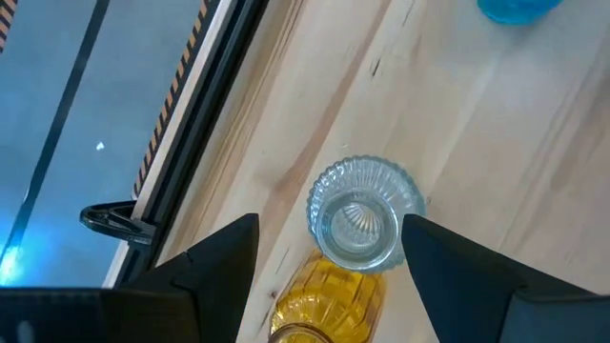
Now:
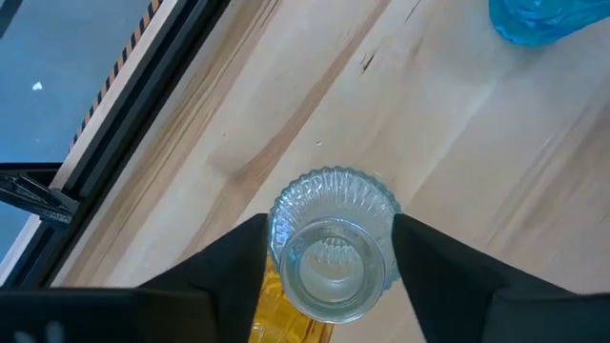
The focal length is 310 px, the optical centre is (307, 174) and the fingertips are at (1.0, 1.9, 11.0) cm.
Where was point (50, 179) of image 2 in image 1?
[130, 212]
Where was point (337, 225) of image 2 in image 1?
[359, 193]
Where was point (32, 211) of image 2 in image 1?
[122, 238]
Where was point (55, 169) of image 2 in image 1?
[133, 205]
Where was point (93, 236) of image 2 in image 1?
[169, 254]
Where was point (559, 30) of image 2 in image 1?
[541, 5]
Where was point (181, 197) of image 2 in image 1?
[234, 212]
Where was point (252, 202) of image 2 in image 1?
[294, 207]
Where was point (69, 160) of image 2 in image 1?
[142, 196]
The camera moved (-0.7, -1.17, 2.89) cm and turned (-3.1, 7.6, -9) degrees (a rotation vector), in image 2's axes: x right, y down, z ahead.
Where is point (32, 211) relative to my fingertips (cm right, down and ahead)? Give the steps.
Same point in image 1: (122, 238)
Lens distortion: small, but the parallax is too slight for a reliable depth
Depth by eye ≈ 20.5 cm
Right of the camera ≈ -18.4 cm
Down from the camera ≈ 2.5 cm
From the fingertips = (right, down, depth) - fingertips = (-18.4, 2.5, 20.5) - (1.0, 1.9, 11.0) = (-19.4, 0.6, 9.5) cm
If I closed now, would that point be between the fingertips? no
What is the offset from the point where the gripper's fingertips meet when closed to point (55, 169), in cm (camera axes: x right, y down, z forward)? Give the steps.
Same point in image 1: (133, 205)
Lens distortion: small, but the parallax is too slight for a reliable depth
Depth by eye ≈ 23.4 cm
Right of the camera ≈ -19.3 cm
Down from the camera ≈ -0.4 cm
From the fingertips = (right, down, depth) - fingertips = (-19.3, -0.4, 23.4) - (1.0, 1.9, 11.0) = (-20.3, -2.3, 12.4) cm
If I closed now, would that point be between the fingertips? no
